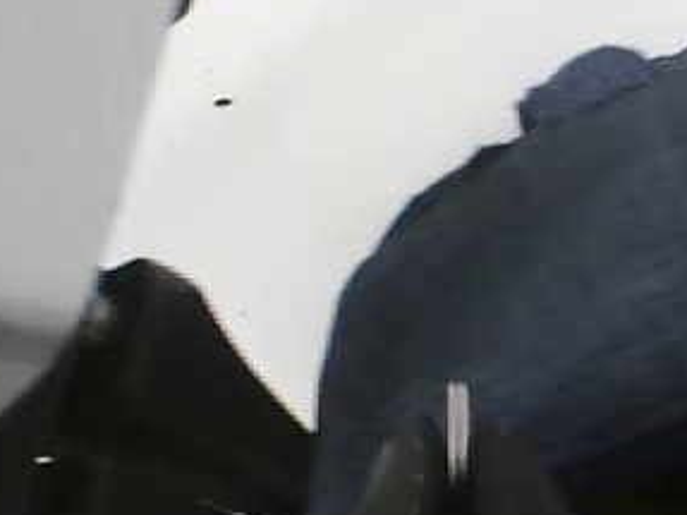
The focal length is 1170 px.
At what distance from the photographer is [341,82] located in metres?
0.447

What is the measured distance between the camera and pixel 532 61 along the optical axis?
425 millimetres

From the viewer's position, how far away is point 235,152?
445mm

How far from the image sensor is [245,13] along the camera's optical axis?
0.477m

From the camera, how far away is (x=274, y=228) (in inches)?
16.67

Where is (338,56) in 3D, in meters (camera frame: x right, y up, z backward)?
(-0.002, 0.077, -0.453)

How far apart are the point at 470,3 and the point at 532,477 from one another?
0.364 metres

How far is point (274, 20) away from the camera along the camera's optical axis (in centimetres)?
47.1

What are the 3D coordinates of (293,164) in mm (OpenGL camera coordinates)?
(-18, 34, -435)

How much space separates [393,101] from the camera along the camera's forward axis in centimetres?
43.5

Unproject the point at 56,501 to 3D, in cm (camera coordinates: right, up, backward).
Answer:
(-4.6, -4.0, -19.9)

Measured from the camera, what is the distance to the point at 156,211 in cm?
44.2

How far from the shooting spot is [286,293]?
410 millimetres
